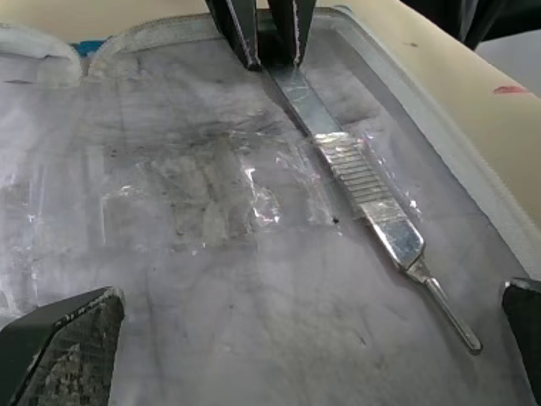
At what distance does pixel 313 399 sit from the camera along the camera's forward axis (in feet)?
0.28

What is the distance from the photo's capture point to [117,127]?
0.13 metres

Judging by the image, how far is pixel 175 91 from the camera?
0.15 m

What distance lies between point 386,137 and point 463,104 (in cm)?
3.3

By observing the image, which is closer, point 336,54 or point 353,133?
point 353,133

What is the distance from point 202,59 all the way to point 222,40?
0.01 metres

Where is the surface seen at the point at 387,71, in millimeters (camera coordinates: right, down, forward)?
(32, -36, 158)

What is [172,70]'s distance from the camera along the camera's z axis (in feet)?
0.50

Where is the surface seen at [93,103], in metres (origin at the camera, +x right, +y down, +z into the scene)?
(-0.044, -0.025, 0.140)

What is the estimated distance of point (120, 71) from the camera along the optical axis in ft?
0.50

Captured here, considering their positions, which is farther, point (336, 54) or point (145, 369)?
point (336, 54)

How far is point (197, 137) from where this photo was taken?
0.434 feet

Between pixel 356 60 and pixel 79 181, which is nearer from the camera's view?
pixel 79 181

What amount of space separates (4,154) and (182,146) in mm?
39

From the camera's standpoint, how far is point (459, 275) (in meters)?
0.10

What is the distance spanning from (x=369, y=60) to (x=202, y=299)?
94 millimetres

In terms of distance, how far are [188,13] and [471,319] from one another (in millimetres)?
136

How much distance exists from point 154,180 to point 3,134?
0.04 meters

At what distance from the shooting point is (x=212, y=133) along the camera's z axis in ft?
0.44

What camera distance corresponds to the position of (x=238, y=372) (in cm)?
8.9

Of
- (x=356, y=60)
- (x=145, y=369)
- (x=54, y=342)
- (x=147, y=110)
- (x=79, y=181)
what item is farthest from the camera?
(x=356, y=60)

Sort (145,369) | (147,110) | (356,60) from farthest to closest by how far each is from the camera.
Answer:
(356,60), (147,110), (145,369)

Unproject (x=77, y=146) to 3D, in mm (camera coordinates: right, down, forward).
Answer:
(-44, -13, 127)
